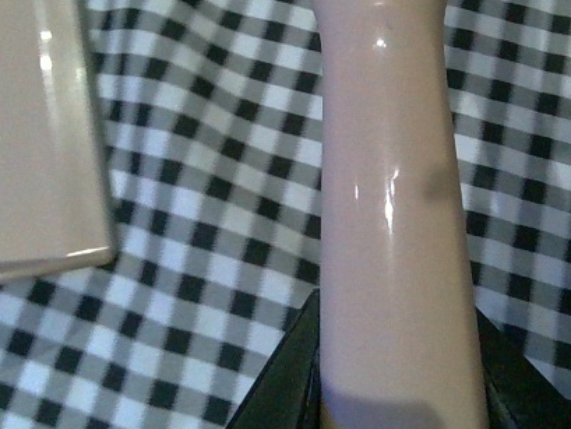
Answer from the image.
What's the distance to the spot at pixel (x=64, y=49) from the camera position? 25.7 cm.
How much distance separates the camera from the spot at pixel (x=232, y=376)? 21.5 cm.
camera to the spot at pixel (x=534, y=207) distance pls 21.8 cm.
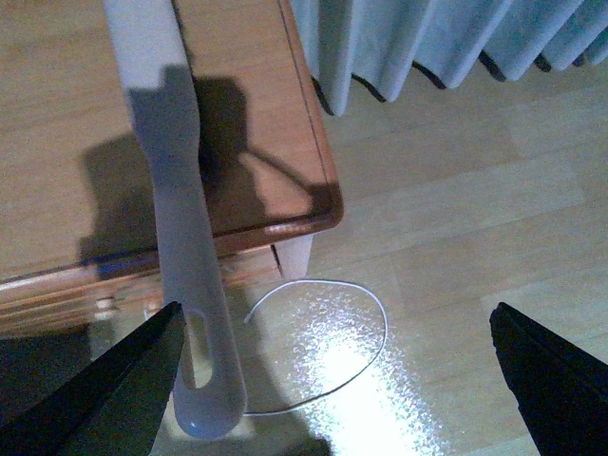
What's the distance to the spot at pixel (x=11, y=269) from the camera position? 23.3 cm.
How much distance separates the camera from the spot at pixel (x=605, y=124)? 81.1 cm.
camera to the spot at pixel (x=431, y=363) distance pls 69.9 cm.
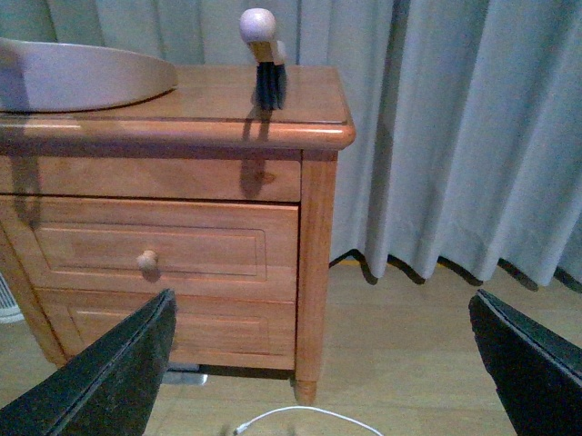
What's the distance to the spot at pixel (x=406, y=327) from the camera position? 82.6 cm.
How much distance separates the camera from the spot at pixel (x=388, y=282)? 97.2 cm.
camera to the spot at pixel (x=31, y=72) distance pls 35.4 cm.
